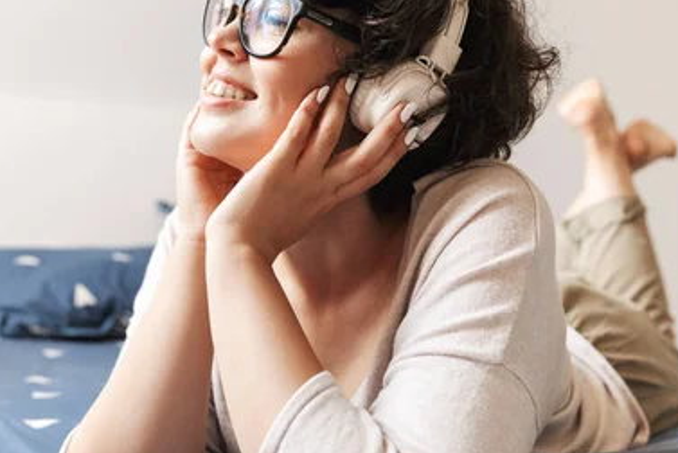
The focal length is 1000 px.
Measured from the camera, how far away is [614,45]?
308cm

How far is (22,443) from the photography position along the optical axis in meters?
1.21

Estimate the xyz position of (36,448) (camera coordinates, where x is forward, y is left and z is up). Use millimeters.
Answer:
(1223, 368, -270)

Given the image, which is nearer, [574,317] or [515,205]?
[515,205]

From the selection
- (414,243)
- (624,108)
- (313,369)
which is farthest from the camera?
(624,108)

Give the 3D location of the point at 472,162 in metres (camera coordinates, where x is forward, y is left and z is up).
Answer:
(1.12, -0.15, 0.07)

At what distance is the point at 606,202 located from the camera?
2.06 meters

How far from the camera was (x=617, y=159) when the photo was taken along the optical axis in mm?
2168

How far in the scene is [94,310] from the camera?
7.19 feet

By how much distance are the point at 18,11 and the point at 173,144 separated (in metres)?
0.51

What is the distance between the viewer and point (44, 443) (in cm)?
126

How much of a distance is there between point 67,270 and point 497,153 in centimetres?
132

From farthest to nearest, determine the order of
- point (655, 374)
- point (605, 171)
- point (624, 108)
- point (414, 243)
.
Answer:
1. point (624, 108)
2. point (605, 171)
3. point (655, 374)
4. point (414, 243)

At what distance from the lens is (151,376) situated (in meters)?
1.03

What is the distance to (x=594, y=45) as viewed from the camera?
307 cm

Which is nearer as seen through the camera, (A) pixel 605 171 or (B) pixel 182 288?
(B) pixel 182 288

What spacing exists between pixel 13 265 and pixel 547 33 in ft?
5.22

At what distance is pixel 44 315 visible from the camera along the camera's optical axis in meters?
2.15

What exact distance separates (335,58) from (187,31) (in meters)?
1.71

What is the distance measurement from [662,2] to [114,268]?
1882 millimetres

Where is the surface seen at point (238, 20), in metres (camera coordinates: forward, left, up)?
(1.07, 0.11, 0.22)

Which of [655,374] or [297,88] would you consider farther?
[655,374]

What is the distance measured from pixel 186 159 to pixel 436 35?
0.32m
